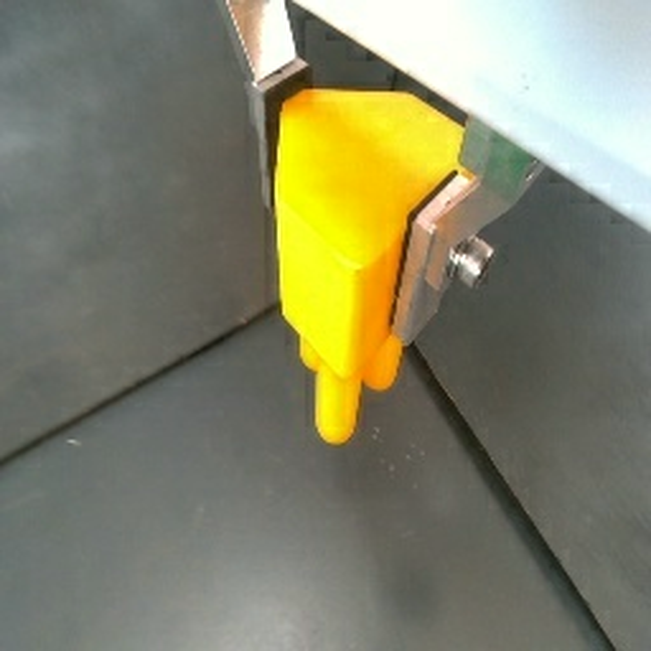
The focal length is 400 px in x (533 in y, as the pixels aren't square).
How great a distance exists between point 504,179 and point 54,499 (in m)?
0.30

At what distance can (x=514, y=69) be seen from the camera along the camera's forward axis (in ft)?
0.21

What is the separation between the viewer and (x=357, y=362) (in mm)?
126

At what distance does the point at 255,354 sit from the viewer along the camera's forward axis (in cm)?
31.1

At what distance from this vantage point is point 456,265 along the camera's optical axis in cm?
10.9

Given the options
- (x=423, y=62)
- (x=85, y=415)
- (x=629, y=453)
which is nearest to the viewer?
(x=423, y=62)

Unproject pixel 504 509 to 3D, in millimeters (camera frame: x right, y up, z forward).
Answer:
(117, -85, 248)

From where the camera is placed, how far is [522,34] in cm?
6.3

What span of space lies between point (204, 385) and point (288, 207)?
20.8 centimetres

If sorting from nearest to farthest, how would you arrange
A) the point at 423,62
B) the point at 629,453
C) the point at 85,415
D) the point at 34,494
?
the point at 423,62, the point at 629,453, the point at 34,494, the point at 85,415

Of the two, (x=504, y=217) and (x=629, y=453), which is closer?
(x=629, y=453)

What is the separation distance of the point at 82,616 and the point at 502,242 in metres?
0.31

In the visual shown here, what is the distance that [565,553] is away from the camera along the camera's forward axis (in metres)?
0.22

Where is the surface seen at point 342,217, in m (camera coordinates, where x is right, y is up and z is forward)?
(0.007, 0.023, 0.112)

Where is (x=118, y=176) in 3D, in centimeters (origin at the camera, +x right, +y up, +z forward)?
(-14.0, 8.0, 27.8)

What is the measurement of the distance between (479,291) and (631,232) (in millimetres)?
84

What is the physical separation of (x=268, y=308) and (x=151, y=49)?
6.38 inches

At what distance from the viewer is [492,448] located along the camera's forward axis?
0.823 feet

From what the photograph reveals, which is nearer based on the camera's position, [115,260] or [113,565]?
[113,565]

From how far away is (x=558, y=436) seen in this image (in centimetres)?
22.8

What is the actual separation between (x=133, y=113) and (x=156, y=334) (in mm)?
119

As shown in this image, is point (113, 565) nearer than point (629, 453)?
No

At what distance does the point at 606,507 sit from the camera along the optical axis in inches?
8.29
